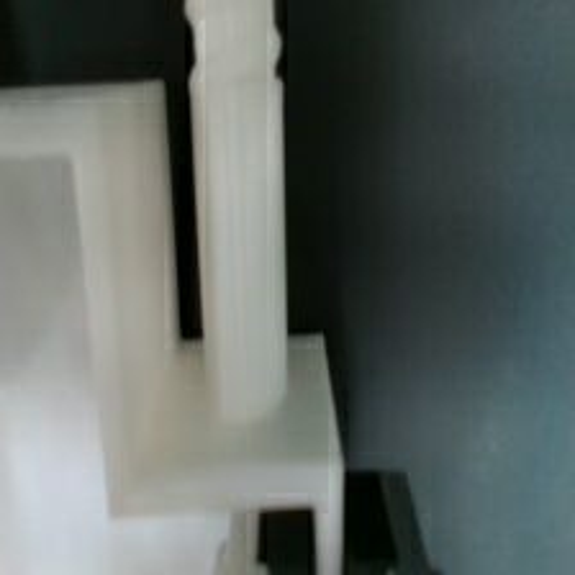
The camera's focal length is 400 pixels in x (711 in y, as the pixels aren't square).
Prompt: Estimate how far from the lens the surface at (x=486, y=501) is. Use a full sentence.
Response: The surface at (x=486, y=501) is at a depth of 113 mm.

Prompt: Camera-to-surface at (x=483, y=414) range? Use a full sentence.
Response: The estimated depth of the surface at (x=483, y=414) from the camera is 108 mm.

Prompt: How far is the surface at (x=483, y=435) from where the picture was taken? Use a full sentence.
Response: Measured from the camera, the surface at (x=483, y=435) is 109 mm away.

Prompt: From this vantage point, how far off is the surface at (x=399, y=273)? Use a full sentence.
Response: Measured from the camera, the surface at (x=399, y=273) is 101 mm away.

